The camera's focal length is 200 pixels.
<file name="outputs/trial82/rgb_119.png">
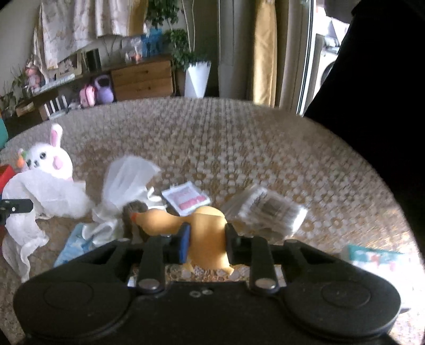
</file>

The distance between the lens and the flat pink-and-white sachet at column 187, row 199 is 0.258 metres.
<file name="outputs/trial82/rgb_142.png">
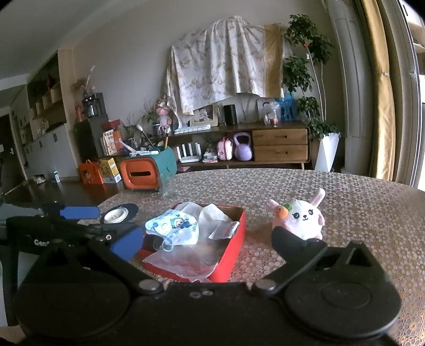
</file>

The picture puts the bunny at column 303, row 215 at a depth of 0.347 metres.
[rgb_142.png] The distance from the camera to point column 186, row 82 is 1.907 metres.
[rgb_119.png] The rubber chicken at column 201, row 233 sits 0.125 metres from the camera.
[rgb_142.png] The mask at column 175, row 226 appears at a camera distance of 0.400 metres.
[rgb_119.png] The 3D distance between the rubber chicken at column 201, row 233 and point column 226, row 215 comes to 0.124 metres.
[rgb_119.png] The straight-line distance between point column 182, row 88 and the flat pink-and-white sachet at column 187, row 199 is 1.562 metres.
